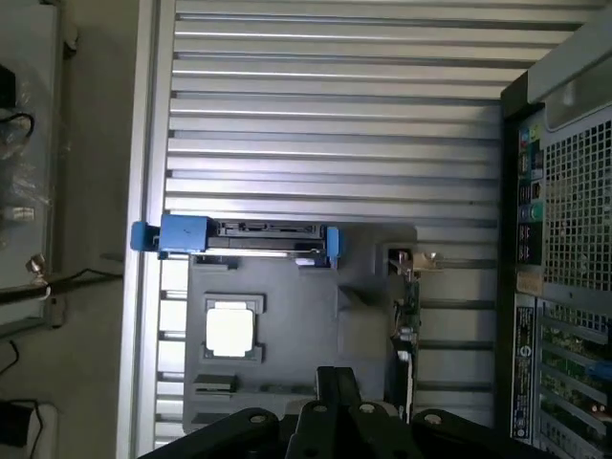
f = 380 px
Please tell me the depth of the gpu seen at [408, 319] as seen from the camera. Around 291 mm
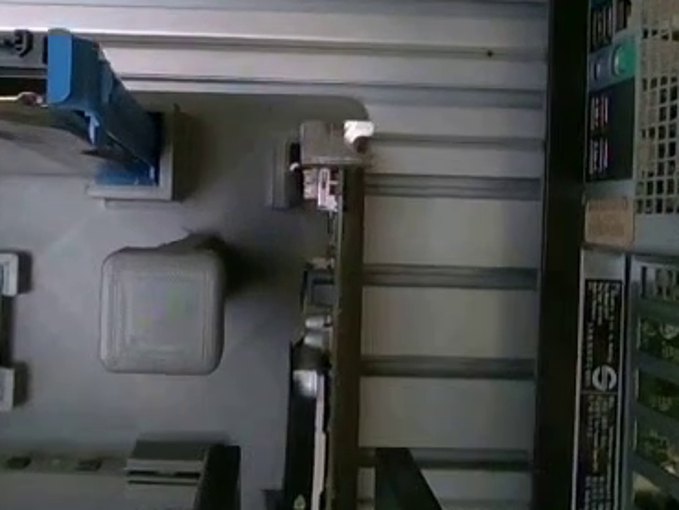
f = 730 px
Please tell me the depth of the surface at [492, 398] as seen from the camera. Around 332 mm
